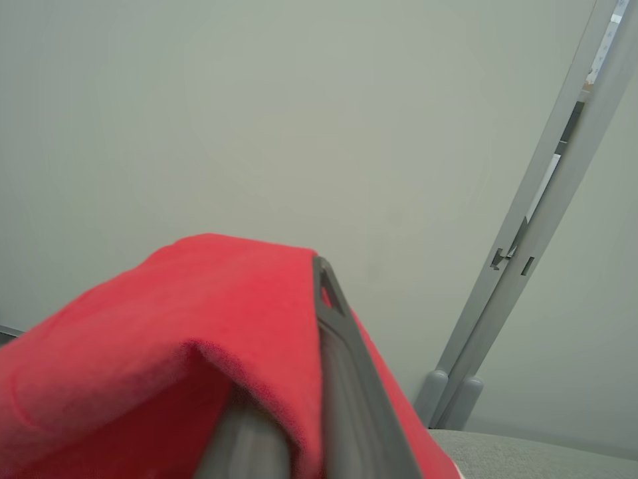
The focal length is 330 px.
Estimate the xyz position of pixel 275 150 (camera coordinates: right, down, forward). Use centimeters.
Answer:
(-6.9, -14.0, 51.1)

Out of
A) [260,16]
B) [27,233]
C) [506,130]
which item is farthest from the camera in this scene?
[27,233]

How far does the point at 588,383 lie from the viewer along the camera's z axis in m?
0.642

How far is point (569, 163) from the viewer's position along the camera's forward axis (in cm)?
50.6

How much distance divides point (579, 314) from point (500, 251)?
19.4 centimetres

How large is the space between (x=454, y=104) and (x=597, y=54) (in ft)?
0.653

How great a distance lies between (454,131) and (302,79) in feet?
0.781

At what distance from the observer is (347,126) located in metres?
0.496

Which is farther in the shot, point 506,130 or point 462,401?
point 462,401

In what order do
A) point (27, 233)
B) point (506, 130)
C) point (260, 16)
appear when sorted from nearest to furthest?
1. point (260, 16)
2. point (506, 130)
3. point (27, 233)

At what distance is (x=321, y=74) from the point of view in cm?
46.8

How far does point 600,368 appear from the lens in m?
0.630

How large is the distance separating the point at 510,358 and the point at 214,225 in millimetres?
598

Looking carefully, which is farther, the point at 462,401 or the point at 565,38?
the point at 462,401

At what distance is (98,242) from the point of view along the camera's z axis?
0.575 meters

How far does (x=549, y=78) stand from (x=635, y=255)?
331 mm

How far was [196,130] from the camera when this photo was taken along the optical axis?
501 mm

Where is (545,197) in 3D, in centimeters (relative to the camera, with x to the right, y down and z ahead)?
(35.4, -6.6, 52.8)

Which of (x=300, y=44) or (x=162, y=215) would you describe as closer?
(x=300, y=44)

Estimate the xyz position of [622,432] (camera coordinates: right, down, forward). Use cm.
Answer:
(62.8, 39.8, 68.0)

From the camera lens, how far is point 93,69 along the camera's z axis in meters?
0.467

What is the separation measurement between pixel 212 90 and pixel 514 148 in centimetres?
46.0

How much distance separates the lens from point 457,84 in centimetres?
47.3
